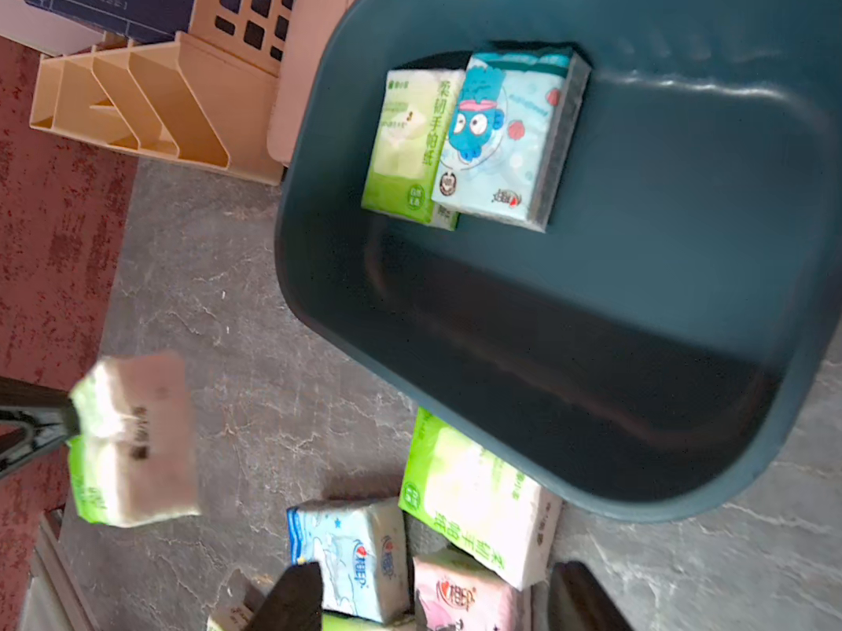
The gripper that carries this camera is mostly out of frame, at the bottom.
how far sideways is the light blue packet at [516, 133] from the tool tip
Measure in meters. Tell me briefly. Maybe 0.038 m to the right.
how far sideways is the storage box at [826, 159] from the tool tip
Measure in meters. Tell me briefly. Maybe 0.138 m to the right.
how far sideways is the green packet at [413, 148] from the tool tip
Measure in meters. Tell me briefly. Maybe 0.009 m to the left.
How far ahead of your fingertips is the storage box, counting only the way the gripper faces, in meters? Tell me briefly. 0.123 m along the approach axis.
What is the depth gap between the gripper fingertips and the green packet at [413, 148], along the approach direction only, in meters? Tell me briefly. It's 0.213 m.
